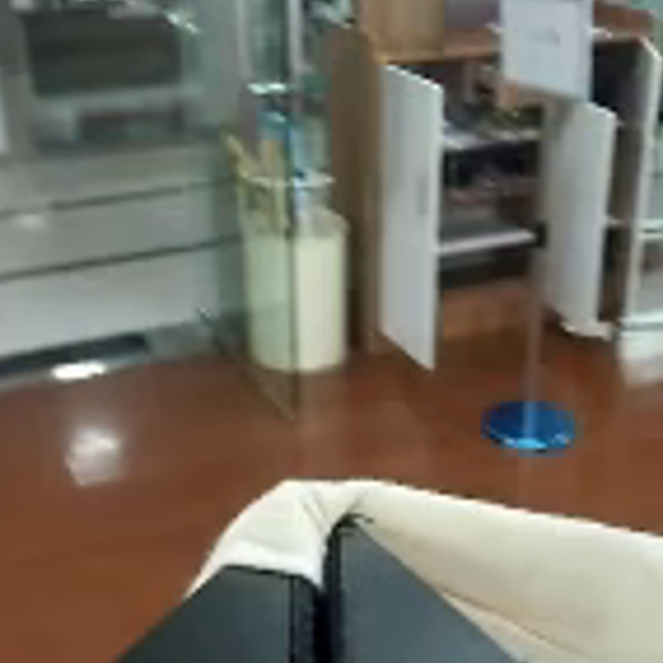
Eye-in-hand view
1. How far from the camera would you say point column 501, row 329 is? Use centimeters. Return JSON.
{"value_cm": 319}
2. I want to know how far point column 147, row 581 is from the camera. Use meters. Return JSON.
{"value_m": 2.18}
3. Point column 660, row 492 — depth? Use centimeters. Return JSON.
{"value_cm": 244}
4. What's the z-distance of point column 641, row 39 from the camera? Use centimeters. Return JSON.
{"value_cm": 297}
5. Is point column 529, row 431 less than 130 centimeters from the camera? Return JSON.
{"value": false}
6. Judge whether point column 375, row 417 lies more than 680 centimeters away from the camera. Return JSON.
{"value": false}
